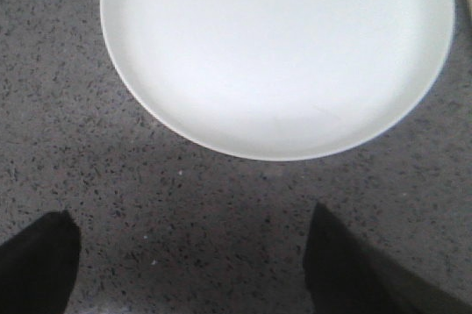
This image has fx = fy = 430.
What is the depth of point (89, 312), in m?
0.210
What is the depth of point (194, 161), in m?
0.228
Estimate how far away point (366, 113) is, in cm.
22.5
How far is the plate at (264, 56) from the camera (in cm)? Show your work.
Actual size: about 17.1 cm
Edge pixels: (110, 57), (445, 57)
Apparent size = 445 - 110 = 335 px
Distance from the camera = focal length * actual size / apparent size = 430 * 17.1 / 335 = 21.9 cm
